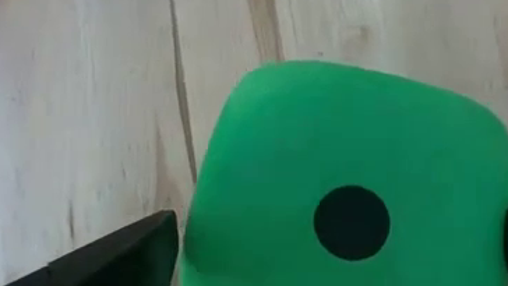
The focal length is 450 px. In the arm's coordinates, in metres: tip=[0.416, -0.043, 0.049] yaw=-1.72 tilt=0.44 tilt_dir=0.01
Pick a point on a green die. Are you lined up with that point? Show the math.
Green die: at (345, 276)
Spot straight below the gripper: (342, 226)
Gap right in the image ≈ 0.001 m
Gap up in the image ≈ -0.011 m
Image right, in the arm's axes = (cos(yaw), sin(yaw)) = (cos(-1.72), sin(-1.72)) = (-0.149, -0.989)
Image up, in the arm's axes = (-sin(yaw), cos(yaw)) = (0.989, -0.149)
Move = gap right × image right + gap up × image up = 0.001 × (-0.149, -0.989) + (-0.011) × (0.989, -0.149) = (-0.011, 0.001) m
Goal = tip + move = (0.416, -0.043) + (-0.011, 0.001) = (0.405, -0.042) m
Distance to move = √((-0.011)² + 0.001²) = 0.011 m
Lined up (within 0.02 m)? 0.011 < 0.02, so yes
